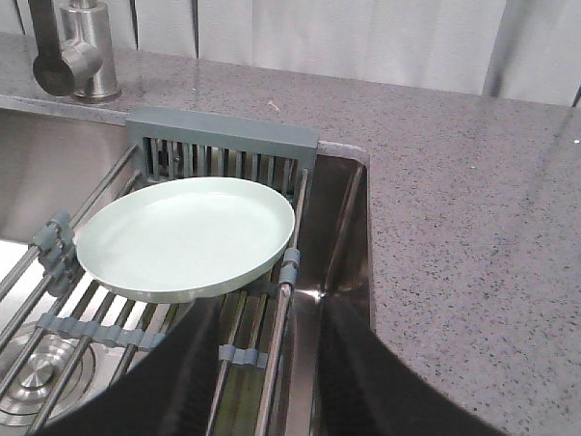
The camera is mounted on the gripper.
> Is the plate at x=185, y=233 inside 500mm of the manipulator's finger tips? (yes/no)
yes
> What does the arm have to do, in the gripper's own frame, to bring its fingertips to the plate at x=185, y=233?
left 76mm / down 103mm / forward 297mm
